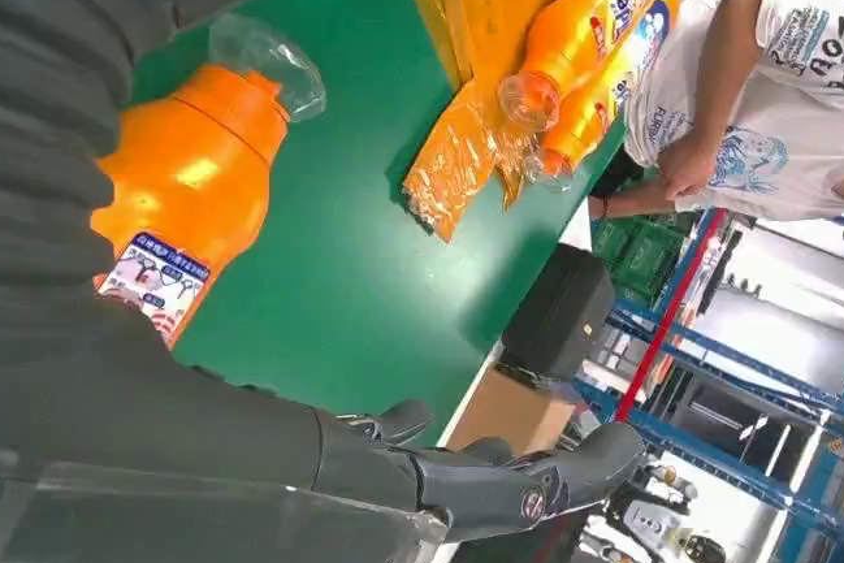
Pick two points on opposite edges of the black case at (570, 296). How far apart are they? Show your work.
Real size ≈ 21.4 cm
Opposite edges: (531, 371), (592, 255)
Apparent size = √((592 − 531)² + (371 − 255)²) = 131 px
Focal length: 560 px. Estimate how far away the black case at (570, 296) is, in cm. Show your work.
Depth = focal length × real size / apparent size = 560 × 21.4 / 131 = 91.5 cm
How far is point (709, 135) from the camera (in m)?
0.889
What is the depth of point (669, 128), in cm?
96.8
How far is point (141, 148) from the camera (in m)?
0.247
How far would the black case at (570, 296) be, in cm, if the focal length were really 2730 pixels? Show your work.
Depth = focal length × real size / apparent size = 2730 × 21.4 / 131 = 446.0 cm
